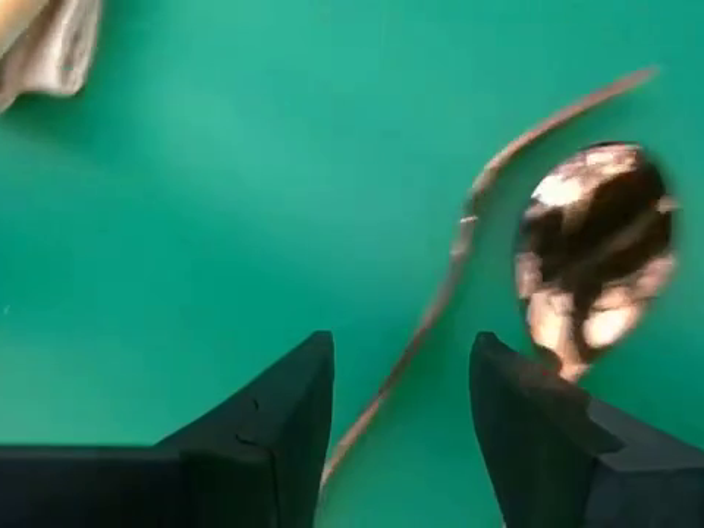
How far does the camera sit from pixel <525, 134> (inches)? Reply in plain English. Pixel <525, 134> lies at roughly 5.2 inches from the camera.
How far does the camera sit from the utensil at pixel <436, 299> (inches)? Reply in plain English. The utensil at pixel <436, 299> lies at roughly 5.5 inches from the camera.
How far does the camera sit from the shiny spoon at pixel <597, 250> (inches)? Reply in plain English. The shiny spoon at pixel <597, 250> lies at roughly 4.5 inches from the camera.
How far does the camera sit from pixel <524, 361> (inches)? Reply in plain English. Pixel <524, 361> lies at roughly 3.5 inches from the camera.
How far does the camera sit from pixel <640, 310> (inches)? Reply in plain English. Pixel <640, 310> lies at roughly 4.6 inches from the camera.
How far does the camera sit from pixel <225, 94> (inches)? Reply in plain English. Pixel <225, 94> lies at roughly 7.0 inches from the camera.
